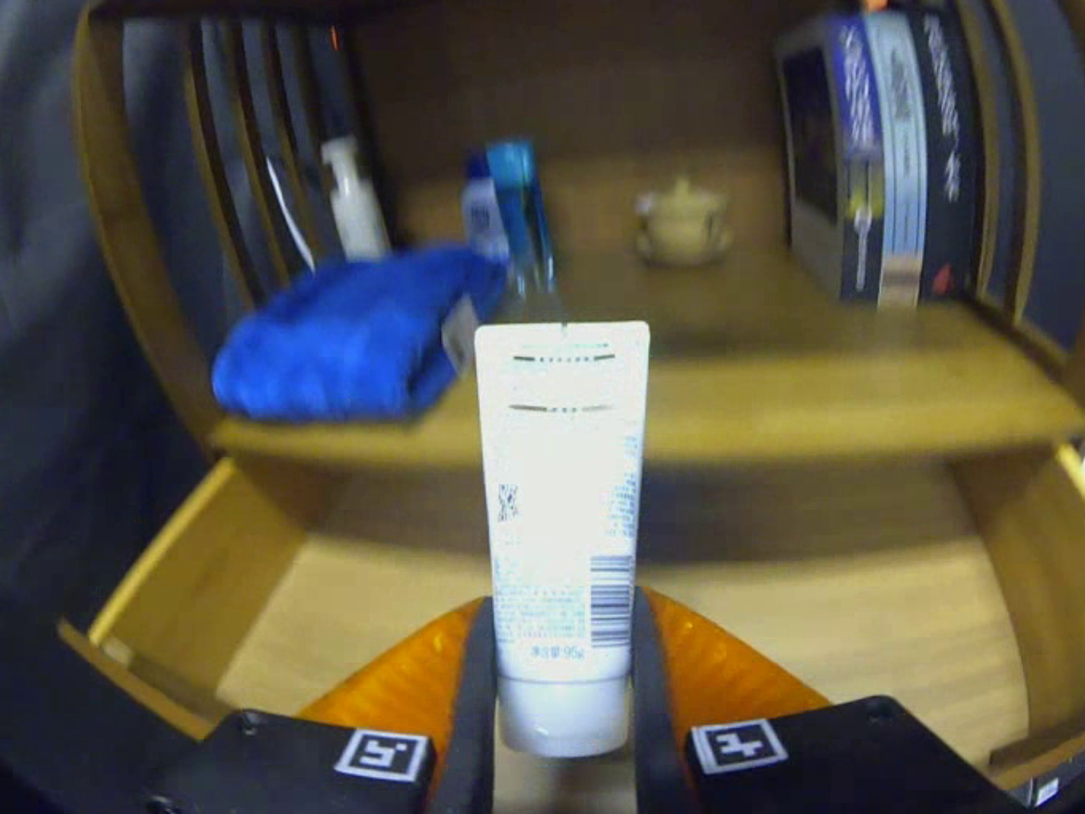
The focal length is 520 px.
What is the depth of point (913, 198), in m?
0.29
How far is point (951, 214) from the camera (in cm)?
28.2
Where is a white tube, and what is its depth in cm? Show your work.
Location: (563, 497)
Opposite edges: (488, 524), (638, 529)
Size in the image = √((638 - 488)² + (529 - 524)²) = 150 px
True size ≈ 3.4 cm
Distance = focal length × true size / size in the image = 520 × 3.4 / 150 = 11.8 cm
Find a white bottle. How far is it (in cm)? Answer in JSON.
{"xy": [354, 198], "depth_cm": 42.4}
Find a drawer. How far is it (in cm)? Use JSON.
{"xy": [199, 577], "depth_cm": 26.7}
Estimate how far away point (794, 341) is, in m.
0.34
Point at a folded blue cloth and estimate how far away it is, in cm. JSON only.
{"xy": [349, 335], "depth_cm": 30.8}
